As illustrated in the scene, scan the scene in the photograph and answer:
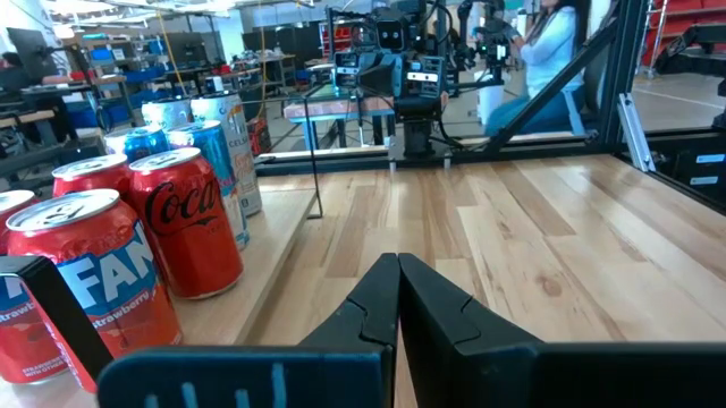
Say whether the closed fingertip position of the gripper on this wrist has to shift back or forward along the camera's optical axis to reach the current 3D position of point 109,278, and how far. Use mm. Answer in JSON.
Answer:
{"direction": "forward", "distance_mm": 99}

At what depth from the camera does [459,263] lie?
42.0 centimetres

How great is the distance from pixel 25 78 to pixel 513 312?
15.373 feet

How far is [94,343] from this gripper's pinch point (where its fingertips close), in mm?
132

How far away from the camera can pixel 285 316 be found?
0.365m

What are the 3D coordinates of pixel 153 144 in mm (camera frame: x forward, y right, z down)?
(356, -207, -62)

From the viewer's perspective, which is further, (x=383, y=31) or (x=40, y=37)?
(x=40, y=37)

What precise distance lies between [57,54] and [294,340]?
4.724 meters

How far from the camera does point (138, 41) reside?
13.495 feet

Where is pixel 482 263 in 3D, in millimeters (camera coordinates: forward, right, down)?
(415, 132, 63)

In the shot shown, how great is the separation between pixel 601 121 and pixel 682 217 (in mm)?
300

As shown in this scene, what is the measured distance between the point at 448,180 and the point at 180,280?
19.02 inches

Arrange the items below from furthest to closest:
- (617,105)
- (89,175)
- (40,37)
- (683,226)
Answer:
(40,37) → (617,105) → (683,226) → (89,175)

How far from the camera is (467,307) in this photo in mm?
71

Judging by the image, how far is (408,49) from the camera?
1.854ft

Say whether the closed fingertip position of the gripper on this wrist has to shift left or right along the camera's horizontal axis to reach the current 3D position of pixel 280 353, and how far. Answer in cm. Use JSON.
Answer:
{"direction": "left", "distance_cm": 1.8}

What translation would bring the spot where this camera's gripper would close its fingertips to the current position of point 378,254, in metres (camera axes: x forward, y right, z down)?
(0.346, 0.006, 0.038)

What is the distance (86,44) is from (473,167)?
4.718 metres

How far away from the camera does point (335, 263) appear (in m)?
0.446

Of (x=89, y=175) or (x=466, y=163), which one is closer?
(x=89, y=175)

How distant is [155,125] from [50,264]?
334 mm

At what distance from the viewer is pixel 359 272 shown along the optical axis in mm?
425

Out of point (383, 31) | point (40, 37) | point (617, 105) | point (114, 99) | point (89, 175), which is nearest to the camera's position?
point (89, 175)

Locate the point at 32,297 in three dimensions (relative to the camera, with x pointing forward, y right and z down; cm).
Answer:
(13.3, -12.2, 3.3)

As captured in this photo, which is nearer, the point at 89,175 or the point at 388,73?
the point at 89,175

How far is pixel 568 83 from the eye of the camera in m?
0.676

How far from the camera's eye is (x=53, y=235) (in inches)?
7.60
